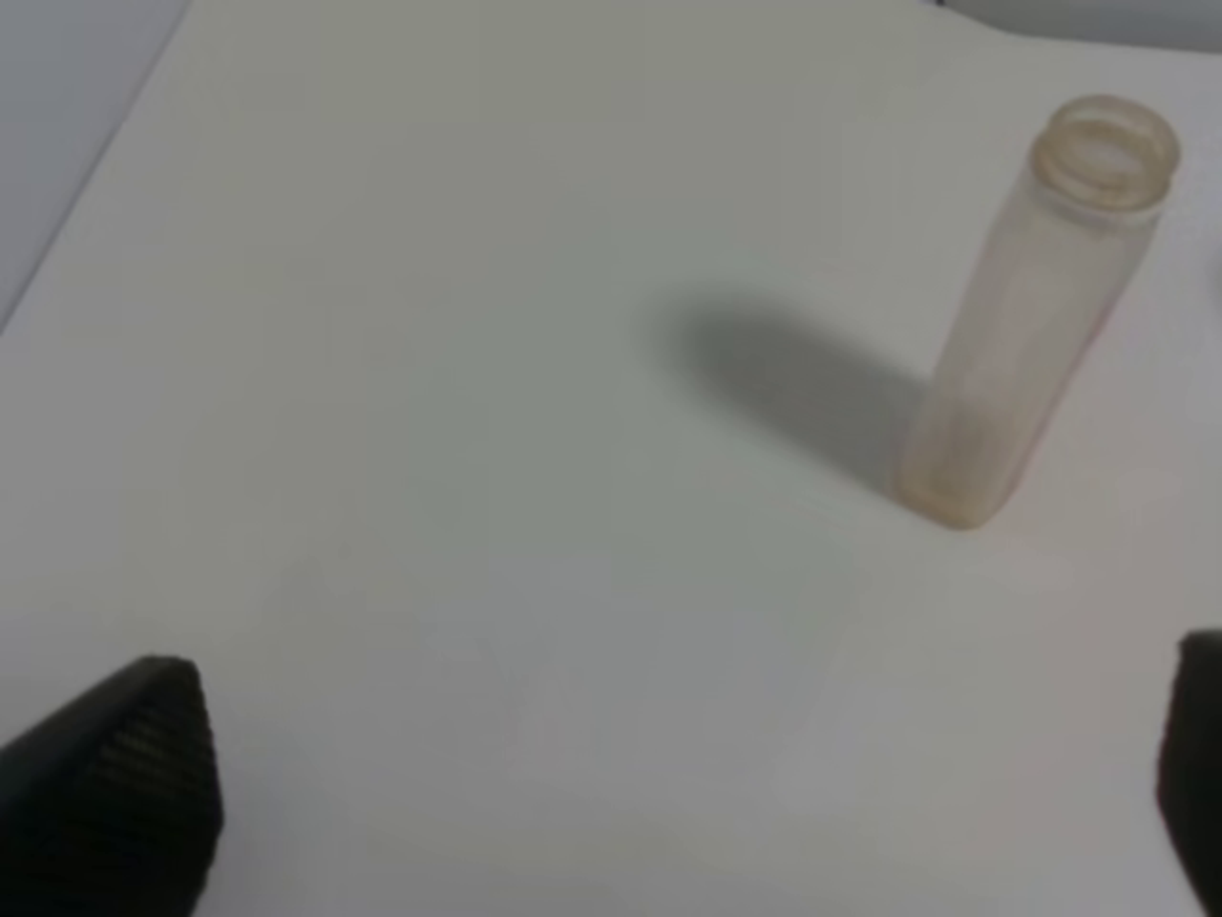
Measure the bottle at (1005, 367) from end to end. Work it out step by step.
Real span ≈ 13.8 cm
Edges: (933, 517), (1136, 102)
Span in pixels = √((1136 - 933)² + (517 - 102)²) = 462 px
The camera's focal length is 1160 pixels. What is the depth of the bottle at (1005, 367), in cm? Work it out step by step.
Depth = focal length · real span / span in pixels = 1160 · 13.8 / 462 = 34.6 cm
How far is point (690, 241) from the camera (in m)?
0.464
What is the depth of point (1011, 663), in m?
0.341
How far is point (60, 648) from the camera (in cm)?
33.5
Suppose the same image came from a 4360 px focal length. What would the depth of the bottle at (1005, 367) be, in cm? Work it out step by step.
Depth = focal length · real span / span in pixels = 4360 · 13.8 / 462 = 130.2 cm
